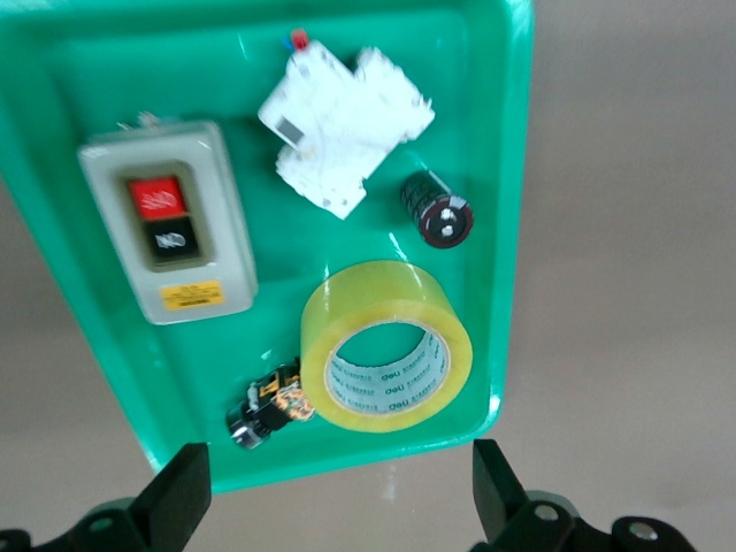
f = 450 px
To line the gripper up with the tape along the image's horizontal axis, should it move left or right?
[a] left
[b] right
Answer: b
Should the robot move its gripper left or right to get away from the tray at (90, 63)?
[a] left
[b] right
Answer: b
Is the tray at (90, 63) closer to the camera or farther from it than the tape?
[a] closer
[b] farther
Answer: a
